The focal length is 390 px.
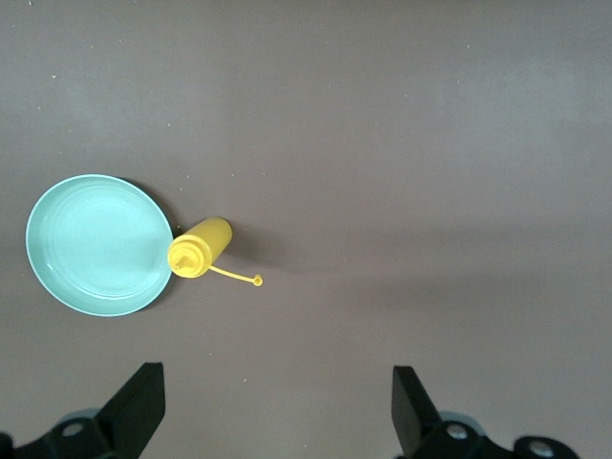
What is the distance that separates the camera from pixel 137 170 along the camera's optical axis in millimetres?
532

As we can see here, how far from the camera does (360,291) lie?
57.5 cm

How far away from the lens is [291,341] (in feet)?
1.93

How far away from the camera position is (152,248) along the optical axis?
545mm

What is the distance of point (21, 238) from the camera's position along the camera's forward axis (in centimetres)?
54.6

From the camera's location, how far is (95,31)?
0.50 metres

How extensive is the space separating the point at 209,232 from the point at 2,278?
34.1 centimetres

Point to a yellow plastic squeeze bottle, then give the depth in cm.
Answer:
(199, 249), 41.0 cm

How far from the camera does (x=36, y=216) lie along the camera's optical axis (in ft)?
1.70

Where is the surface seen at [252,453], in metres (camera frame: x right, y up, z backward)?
(-0.087, -0.363, -0.624)

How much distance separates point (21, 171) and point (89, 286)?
180mm

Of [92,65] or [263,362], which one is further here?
[263,362]

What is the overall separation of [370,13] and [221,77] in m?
0.21

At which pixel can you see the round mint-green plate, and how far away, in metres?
(99,247), 0.546 metres

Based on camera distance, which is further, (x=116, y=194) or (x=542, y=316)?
(x=542, y=316)

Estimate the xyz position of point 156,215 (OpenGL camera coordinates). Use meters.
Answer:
(-0.203, 0.018, -0.530)

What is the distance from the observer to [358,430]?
2.036 ft

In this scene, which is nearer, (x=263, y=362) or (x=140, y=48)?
(x=140, y=48)

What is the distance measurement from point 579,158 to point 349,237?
0.34 meters
